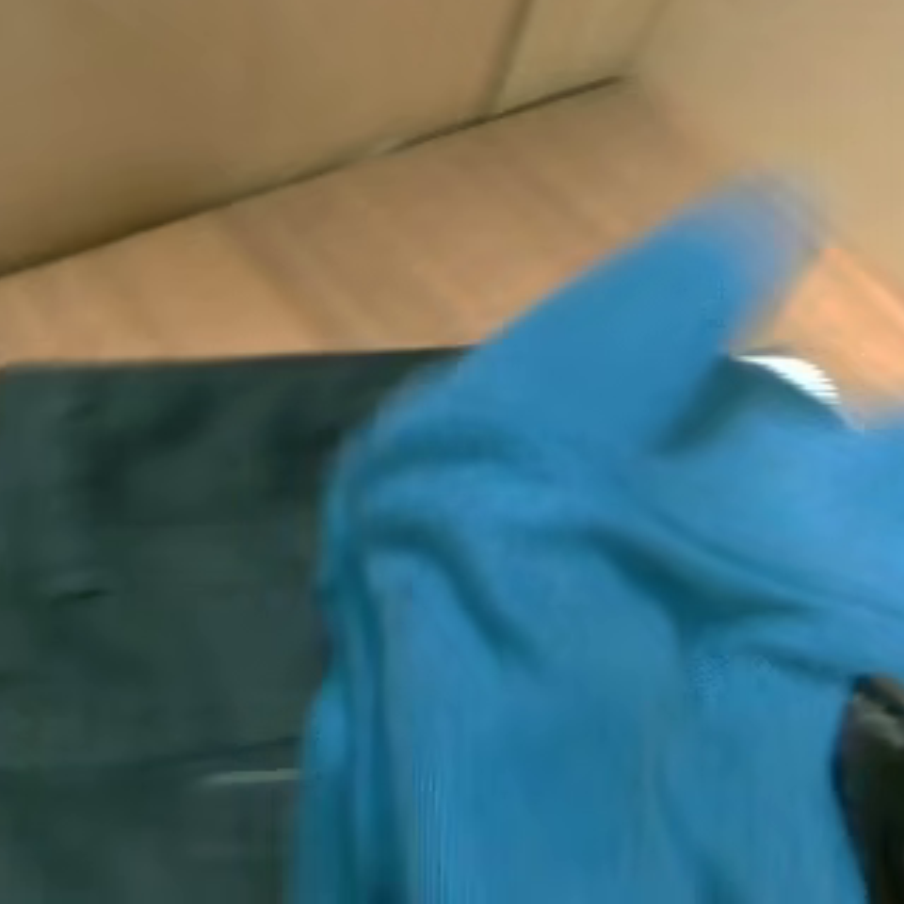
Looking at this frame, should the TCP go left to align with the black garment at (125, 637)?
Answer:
Yes
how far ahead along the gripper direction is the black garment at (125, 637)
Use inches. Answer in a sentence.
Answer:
The approach-axis offset between the TCP and the black garment at (125, 637) is 5.7 in.
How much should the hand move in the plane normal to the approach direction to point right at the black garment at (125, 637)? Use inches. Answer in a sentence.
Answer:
In the gripper's own frame, pointing the fingers straight at the black garment at (125, 637) calls for a shift of 3.4 in to the left and 4.5 in down.
